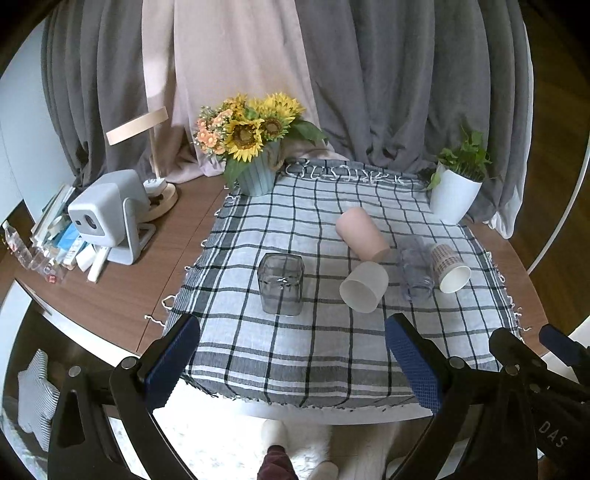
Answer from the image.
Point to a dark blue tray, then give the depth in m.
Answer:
not in view
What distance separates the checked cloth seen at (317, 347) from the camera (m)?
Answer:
0.311
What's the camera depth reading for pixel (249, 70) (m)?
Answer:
0.463
